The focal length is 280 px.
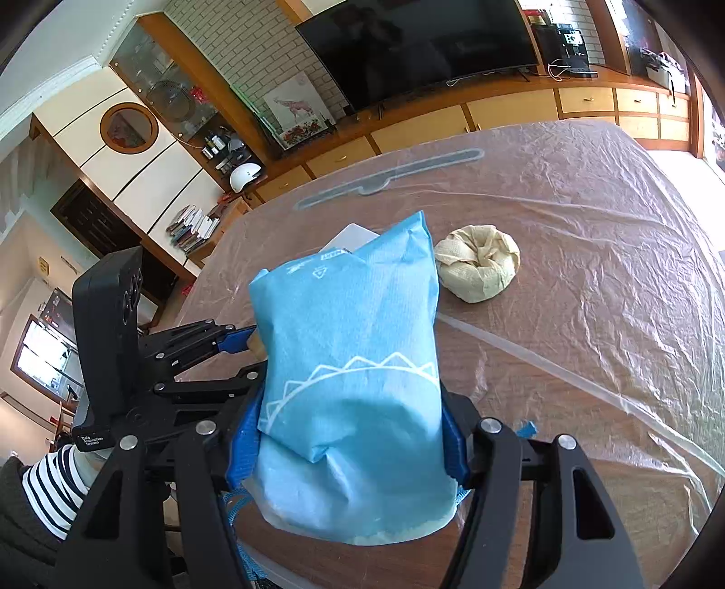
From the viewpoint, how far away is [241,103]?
161.0 cm

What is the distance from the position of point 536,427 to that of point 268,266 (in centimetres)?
31.0

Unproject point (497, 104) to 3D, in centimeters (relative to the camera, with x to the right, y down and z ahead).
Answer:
(78.1, -105.4, 103.0)

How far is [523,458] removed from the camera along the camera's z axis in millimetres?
62

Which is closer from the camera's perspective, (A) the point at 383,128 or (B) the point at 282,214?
(B) the point at 282,214

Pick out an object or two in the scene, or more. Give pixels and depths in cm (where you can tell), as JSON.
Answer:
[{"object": "blue bag", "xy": [349, 326], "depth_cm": 9.1}, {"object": "crumpled beige wad", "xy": [477, 263], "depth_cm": 15.8}, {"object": "striped sleeve", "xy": [49, 489]}]

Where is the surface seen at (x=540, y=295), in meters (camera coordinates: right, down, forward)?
(0.119, -0.006, 0.144)

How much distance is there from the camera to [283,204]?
42.6 centimetres

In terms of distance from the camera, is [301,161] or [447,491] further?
[301,161]

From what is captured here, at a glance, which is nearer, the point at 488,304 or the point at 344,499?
the point at 344,499

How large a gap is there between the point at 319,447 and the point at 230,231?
1.687ft

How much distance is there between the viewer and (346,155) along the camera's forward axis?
1.50 metres

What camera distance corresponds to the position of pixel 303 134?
1.65m

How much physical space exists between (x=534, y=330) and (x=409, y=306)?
99mm

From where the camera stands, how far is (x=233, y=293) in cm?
33.8

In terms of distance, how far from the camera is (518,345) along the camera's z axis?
0.14m

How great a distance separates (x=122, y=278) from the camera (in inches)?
4.00
